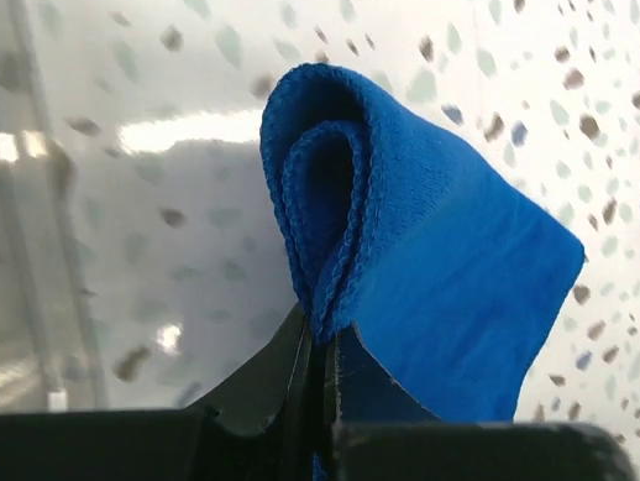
(1) depth from camera for the spot at (36, 148)
Round it.
Solution: 9 inches
(2) Camera distance of the spot at (342, 386)? Round it.
Solution: 3 inches
(3) What distance is there between the spot at (51, 351) and the spot at (366, 437)? Round it.
Solution: 9 inches
(4) So which is further, the spot at (345, 374) or the spot at (51, 351)?
Solution: the spot at (51, 351)
